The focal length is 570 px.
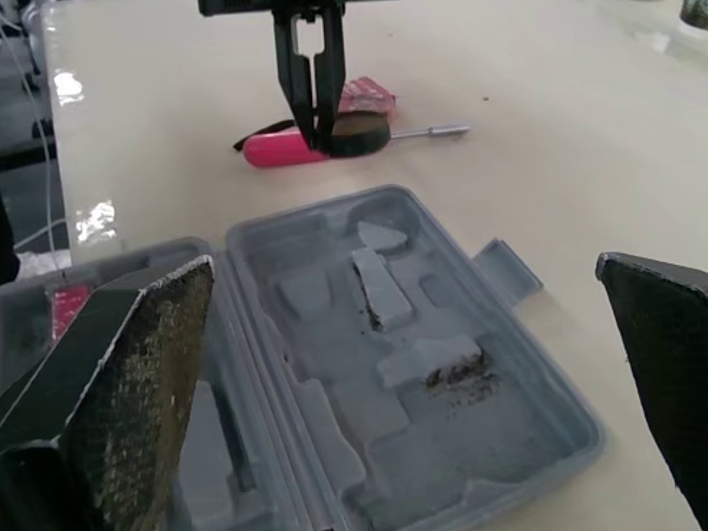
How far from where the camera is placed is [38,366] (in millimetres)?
63

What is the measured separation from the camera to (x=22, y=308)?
295 mm

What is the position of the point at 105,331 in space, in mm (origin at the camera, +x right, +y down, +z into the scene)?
(-29, 8, 65)

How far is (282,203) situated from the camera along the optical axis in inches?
14.36

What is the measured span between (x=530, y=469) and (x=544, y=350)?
0.06 m

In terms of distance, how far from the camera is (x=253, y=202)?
1.203 ft

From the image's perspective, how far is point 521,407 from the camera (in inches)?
9.90

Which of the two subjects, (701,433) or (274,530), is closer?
(701,433)

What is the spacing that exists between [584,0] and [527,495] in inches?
24.88

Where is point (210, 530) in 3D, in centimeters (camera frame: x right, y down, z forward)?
(-5.4, 9.9, 21.6)

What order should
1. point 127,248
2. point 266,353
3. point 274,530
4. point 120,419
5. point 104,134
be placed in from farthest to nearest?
point 104,134 → point 127,248 → point 266,353 → point 274,530 → point 120,419

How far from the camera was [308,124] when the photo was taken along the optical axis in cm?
31.2

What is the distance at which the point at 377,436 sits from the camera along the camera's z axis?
0.795 ft

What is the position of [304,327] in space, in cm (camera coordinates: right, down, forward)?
(-2.5, 3.1, 28.4)

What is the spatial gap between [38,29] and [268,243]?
45.7cm

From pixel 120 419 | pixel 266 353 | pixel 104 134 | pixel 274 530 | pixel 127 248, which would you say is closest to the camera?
pixel 120 419

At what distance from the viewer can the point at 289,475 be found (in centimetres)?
22.3

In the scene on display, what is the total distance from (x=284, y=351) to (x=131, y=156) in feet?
0.74

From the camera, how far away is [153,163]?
1.324 feet

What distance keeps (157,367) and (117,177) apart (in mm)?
356

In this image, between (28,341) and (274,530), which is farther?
(28,341)

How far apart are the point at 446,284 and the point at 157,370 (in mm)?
236

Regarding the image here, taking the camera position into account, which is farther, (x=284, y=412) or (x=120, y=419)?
(x=284, y=412)
